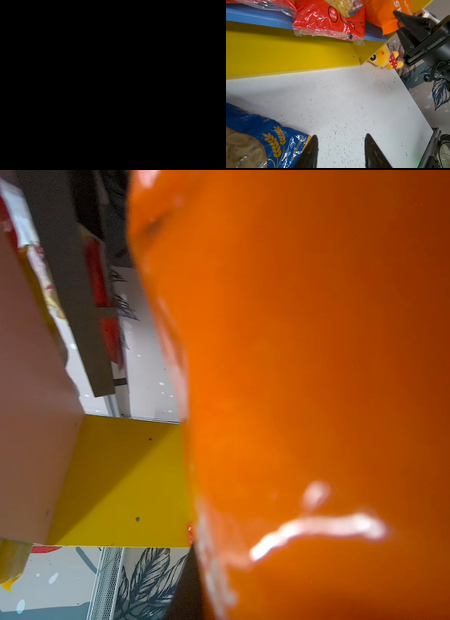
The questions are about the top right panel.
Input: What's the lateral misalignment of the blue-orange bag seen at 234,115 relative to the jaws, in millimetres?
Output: Left by 153 mm
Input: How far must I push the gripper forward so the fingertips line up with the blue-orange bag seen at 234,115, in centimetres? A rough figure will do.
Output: 6 cm
